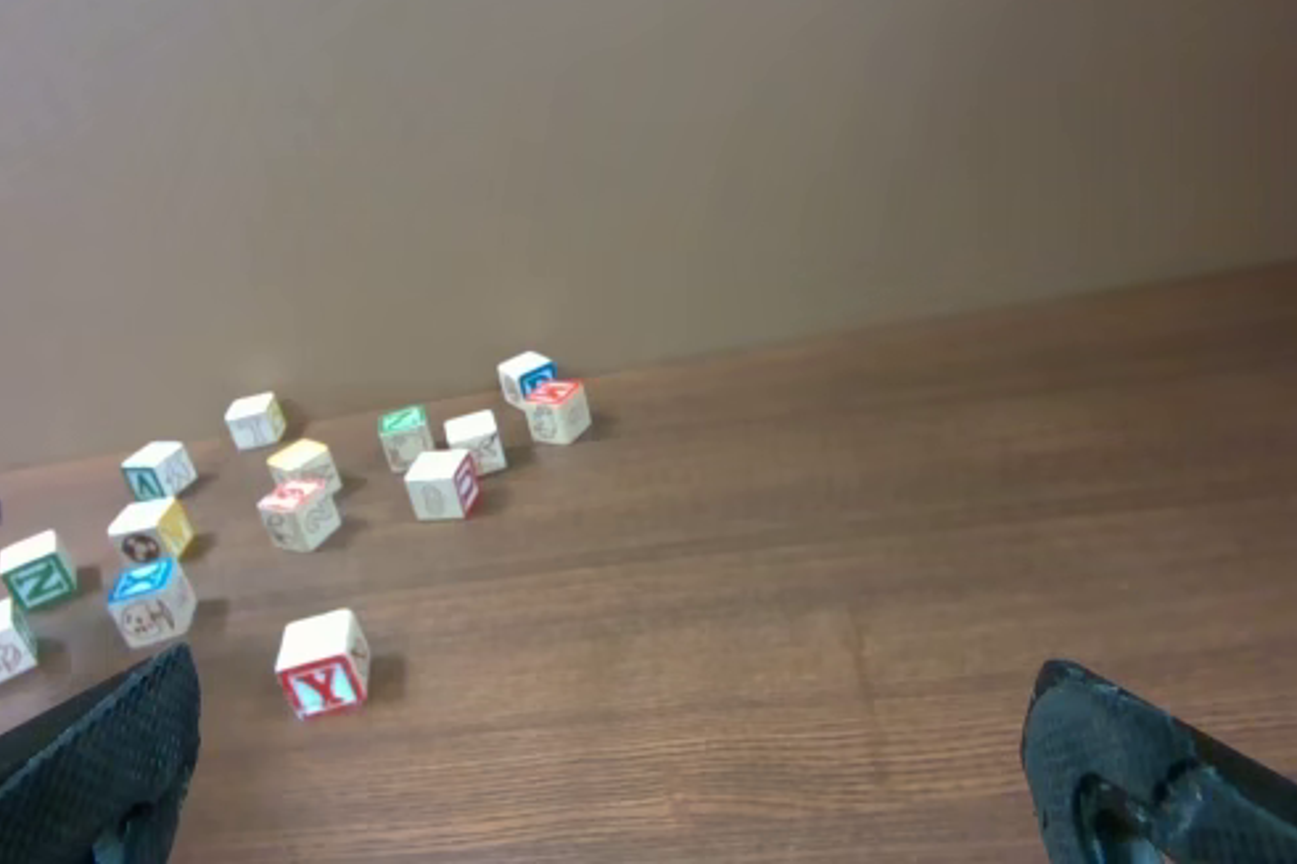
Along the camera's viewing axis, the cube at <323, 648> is 37 cm out.
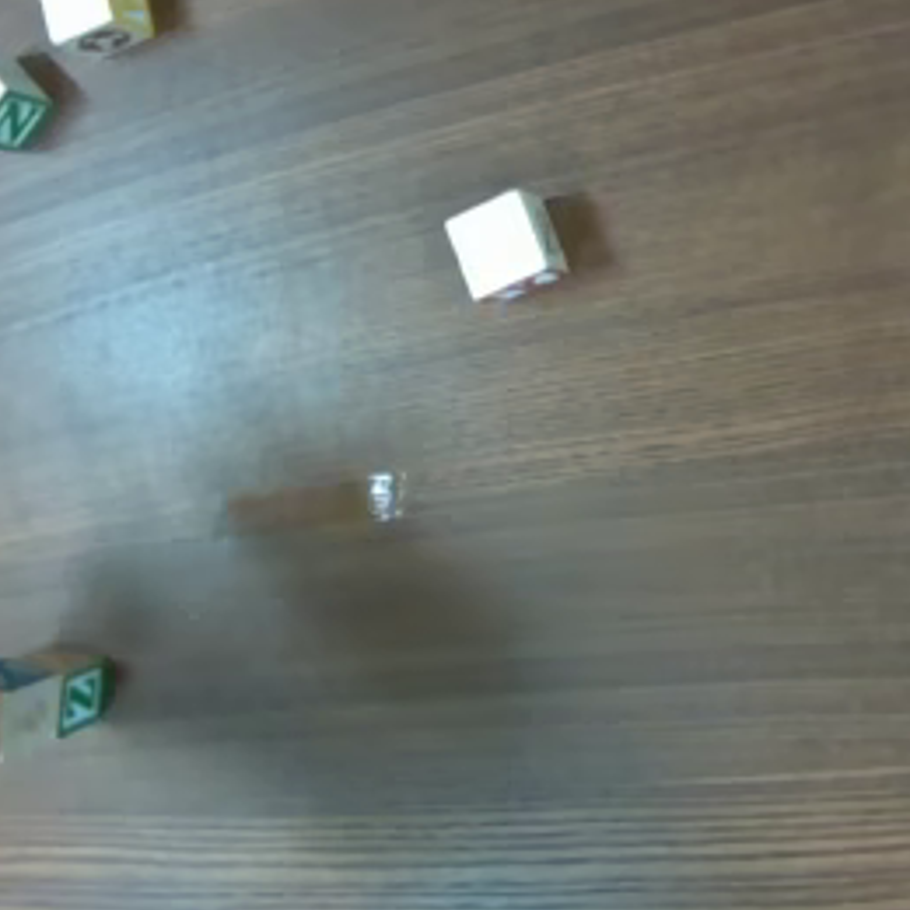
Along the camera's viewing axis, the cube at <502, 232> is 40 cm out.
